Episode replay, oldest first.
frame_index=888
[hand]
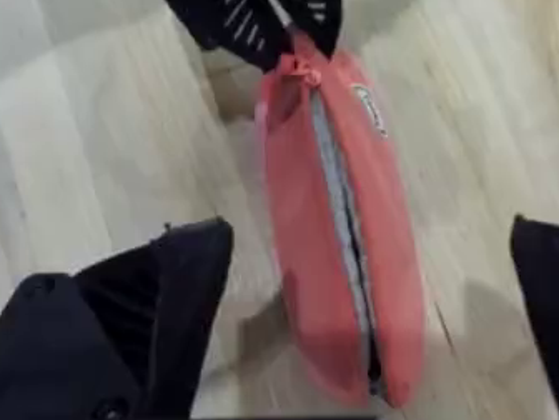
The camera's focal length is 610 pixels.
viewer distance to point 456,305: 38.4 centimetres
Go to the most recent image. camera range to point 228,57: 42.7 centimetres
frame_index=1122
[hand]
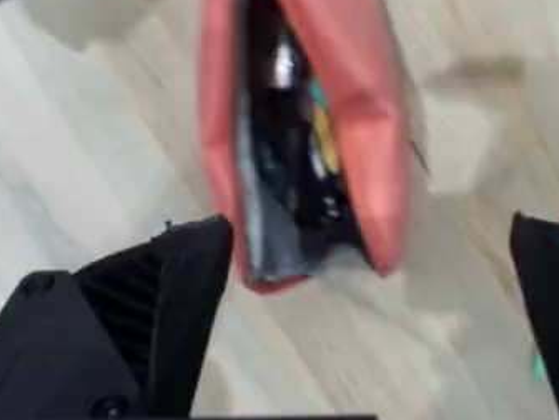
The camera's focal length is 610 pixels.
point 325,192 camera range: 34.5 centimetres
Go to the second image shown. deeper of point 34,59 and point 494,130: Point 34,59
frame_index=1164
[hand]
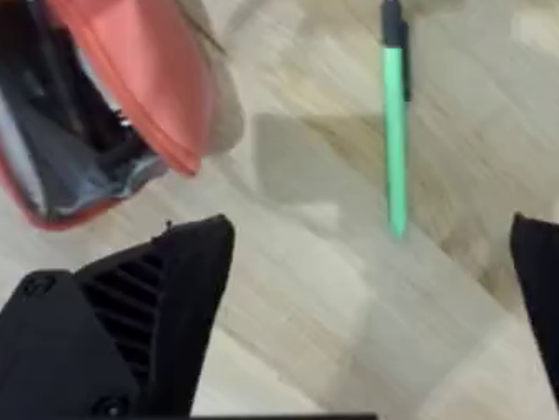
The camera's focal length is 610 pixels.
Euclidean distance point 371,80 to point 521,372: 22.1 centimetres
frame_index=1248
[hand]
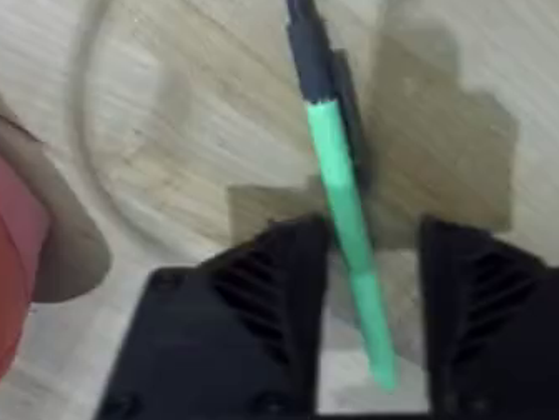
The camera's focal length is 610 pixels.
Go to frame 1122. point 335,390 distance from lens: 40.1 centimetres
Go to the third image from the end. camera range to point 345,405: 40.2 centimetres
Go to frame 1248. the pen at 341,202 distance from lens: 19.2 centimetres
